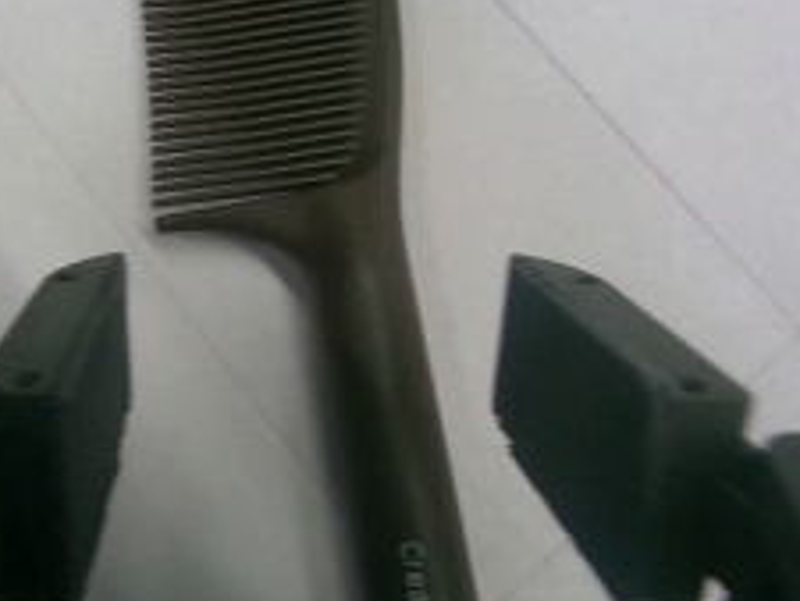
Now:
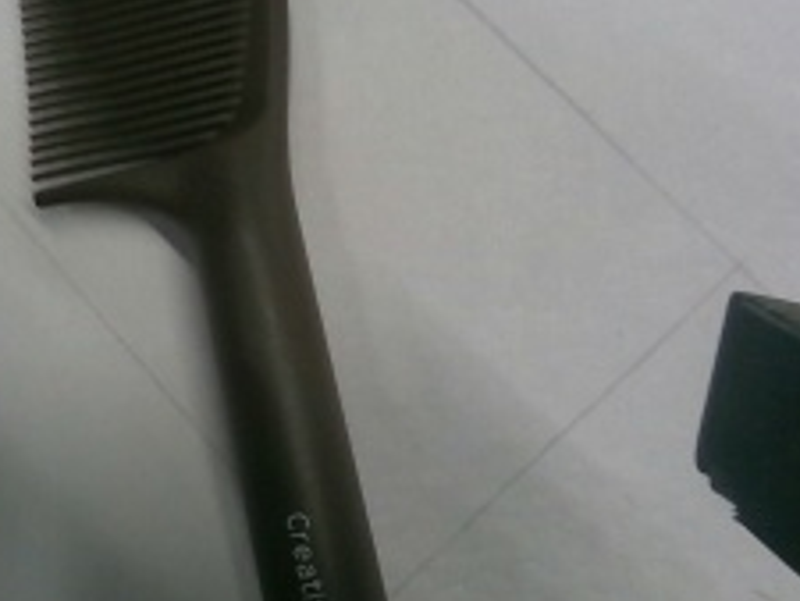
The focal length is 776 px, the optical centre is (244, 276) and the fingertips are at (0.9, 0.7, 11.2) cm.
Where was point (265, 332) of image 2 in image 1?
[380, 370]
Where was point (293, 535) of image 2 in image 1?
[406, 563]
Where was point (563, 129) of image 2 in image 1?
[647, 194]
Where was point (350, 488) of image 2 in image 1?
[451, 520]
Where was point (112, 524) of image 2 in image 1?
[210, 543]
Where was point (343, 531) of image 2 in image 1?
[449, 557]
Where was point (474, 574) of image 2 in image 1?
out of view
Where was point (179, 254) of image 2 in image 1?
[289, 288]
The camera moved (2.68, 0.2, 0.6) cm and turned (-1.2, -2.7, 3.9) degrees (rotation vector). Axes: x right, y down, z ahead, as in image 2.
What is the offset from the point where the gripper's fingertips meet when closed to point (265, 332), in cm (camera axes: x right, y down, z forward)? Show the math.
Same point in image 1: (380, 370)
Lens distortion: small
With the camera's turn undone = (380, 370) rotated by (1.2, 2.7, -3.9) degrees = (423, 344)
Parallax in x = 423 - 265 = 158 px
Pixels from centre = 423 - 244 = 179 px
Depth = (focal length * move right - pixels from centre * move ahead) / parallax = (776 * 2.68 - 179 * 0.6) / 158 = (2079.68 - 107.4) / 158 = 1972.28 / 158 = 12.5 cm
Right of the camera = (x - centre x) * depth / focal length = (265 - 244) * 12.5 / 776 = 0.3 cm
Down from the camera = (y - centre y) * depth / focal length = (332 - 276) * 12.5 / 776 = 0.9 cm
Offset = (right, down, depth) - fingertips = (0.3, 0.9, 12.5) - (0.9, 0.7, 11.2) = (-0.6, 0.2, 1.3) cm
Between the fingers? maybe
